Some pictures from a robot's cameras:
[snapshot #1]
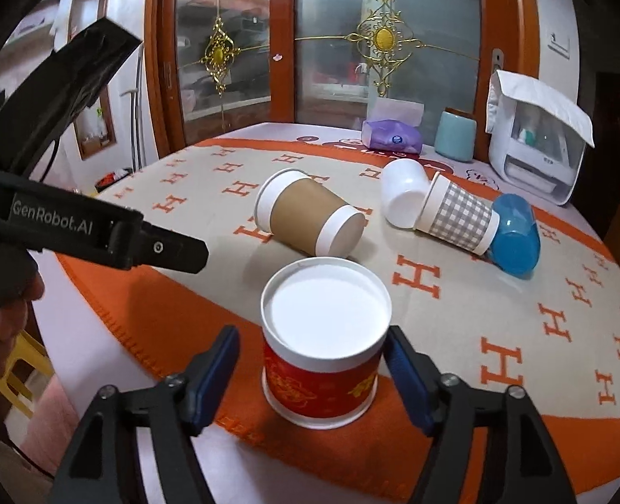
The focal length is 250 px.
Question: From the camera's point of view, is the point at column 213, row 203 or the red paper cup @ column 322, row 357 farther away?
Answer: point at column 213, row 203

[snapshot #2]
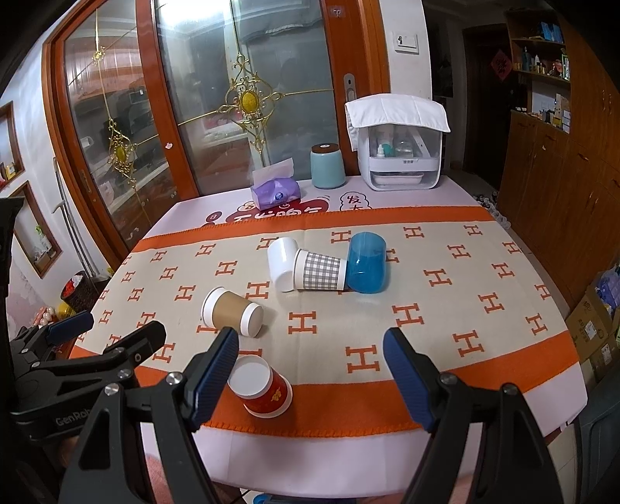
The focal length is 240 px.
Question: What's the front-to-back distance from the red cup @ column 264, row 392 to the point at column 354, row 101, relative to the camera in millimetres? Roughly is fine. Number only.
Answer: 302

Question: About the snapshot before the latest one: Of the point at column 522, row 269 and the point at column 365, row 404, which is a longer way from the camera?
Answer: point at column 522, row 269

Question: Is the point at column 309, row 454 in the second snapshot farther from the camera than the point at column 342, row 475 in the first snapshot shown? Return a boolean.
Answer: true

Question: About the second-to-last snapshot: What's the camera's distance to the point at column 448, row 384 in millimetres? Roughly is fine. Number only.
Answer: 66

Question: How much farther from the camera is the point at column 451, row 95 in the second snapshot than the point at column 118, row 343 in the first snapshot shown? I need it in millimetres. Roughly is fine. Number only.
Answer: 1978

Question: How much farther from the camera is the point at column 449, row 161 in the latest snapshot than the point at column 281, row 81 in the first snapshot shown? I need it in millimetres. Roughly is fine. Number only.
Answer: 2075

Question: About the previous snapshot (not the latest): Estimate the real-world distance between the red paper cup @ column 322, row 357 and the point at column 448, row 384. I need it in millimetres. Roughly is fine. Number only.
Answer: 45

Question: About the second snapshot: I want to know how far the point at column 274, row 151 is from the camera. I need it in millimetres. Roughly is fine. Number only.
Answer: 805

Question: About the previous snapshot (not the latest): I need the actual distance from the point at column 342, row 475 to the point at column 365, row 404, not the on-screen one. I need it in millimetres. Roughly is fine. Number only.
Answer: 45

